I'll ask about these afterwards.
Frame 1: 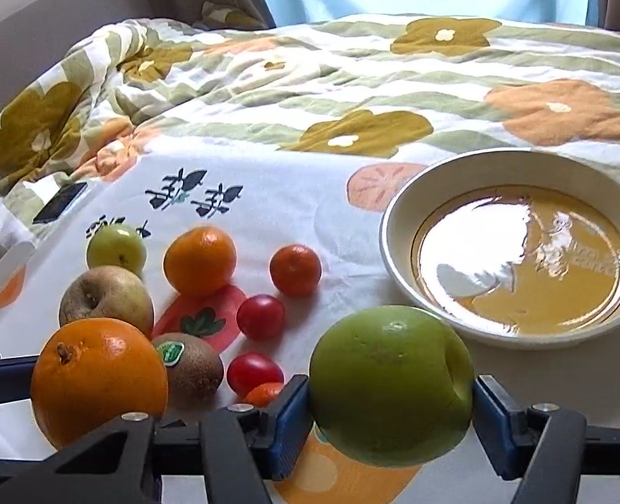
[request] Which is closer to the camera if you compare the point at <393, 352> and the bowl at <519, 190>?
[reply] the point at <393, 352>
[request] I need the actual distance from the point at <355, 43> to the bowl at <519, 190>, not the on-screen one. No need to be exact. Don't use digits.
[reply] nine hundred ninety-eight millimetres
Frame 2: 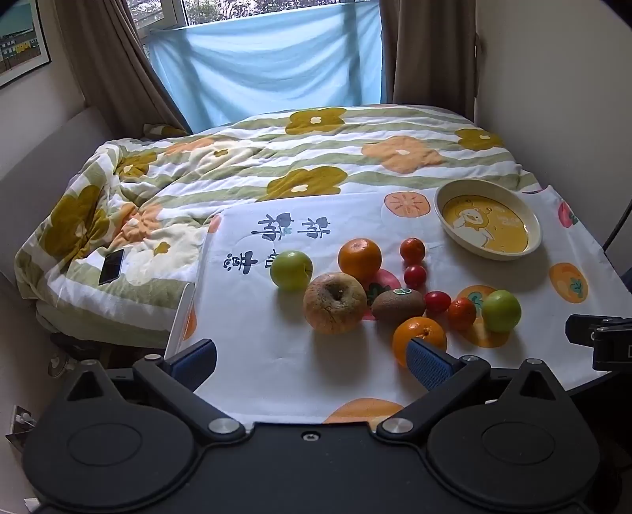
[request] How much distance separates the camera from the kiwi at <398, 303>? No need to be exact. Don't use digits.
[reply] three hundred twenty-seven millimetres
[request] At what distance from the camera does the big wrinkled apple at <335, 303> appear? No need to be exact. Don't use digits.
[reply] three hundred thirteen millimetres
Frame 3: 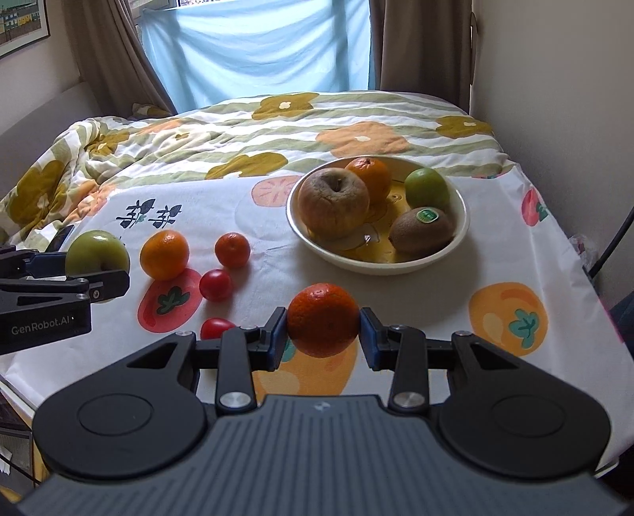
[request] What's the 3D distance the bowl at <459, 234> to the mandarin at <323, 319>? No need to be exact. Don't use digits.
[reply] two hundred millimetres
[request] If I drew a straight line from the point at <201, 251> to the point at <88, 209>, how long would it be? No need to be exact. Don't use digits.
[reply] eight hundred twenty-three millimetres
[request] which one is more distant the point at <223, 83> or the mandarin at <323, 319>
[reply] the point at <223, 83>
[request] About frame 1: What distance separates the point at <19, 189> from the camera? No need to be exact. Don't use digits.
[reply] one thousand two millimetres
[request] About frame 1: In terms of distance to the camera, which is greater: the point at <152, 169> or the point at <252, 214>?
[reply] the point at <152, 169>
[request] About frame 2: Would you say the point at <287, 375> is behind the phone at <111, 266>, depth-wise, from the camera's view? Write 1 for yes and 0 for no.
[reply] 0
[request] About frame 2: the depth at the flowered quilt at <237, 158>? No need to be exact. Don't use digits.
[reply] one thousand sixty-one millimetres
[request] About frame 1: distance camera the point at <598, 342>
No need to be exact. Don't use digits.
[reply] two hundred sixty millimetres
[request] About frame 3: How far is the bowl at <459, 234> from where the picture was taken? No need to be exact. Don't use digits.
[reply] two hundred sixty-six millimetres
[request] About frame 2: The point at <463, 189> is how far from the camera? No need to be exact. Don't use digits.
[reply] four hundred seventy-nine millimetres
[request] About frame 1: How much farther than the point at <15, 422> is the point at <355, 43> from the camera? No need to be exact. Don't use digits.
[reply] nine hundred three millimetres
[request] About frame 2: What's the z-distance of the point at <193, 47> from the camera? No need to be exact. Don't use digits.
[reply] one thousand one hundred seventy-three millimetres
